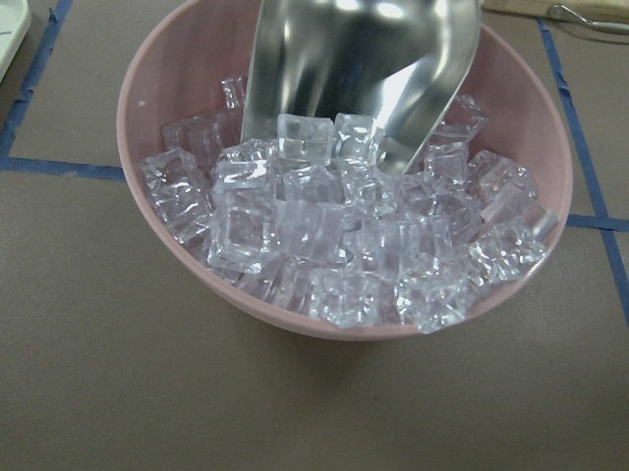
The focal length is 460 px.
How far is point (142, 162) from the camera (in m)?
0.196
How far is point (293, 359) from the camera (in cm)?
24.9
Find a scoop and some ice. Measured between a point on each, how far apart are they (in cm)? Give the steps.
Scoop: pixel (389, 61), depth ~ 23.0 cm
Ice: pixel (307, 137), depth ~ 22.1 cm
Offset across the image ~ 5.8 cm
Depth offset = 23.0 - 22.1 = 0.9 cm
Distance = sqrt(offset across the image**2 + depth offset**2) = sqrt(5.8**2 + 0.9**2) = 5.9 cm
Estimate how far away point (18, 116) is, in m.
0.295
